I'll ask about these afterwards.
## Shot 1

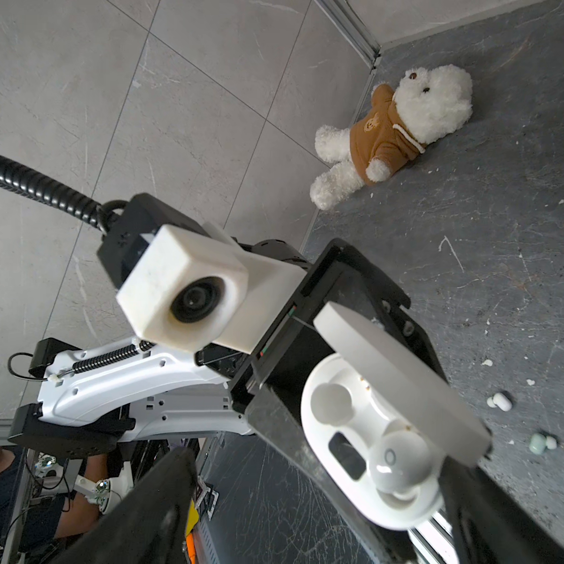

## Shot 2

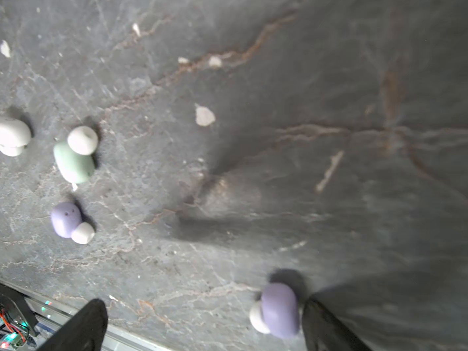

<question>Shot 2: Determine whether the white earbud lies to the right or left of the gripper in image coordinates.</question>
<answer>left</answer>
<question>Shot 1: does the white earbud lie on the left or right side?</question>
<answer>right</answer>
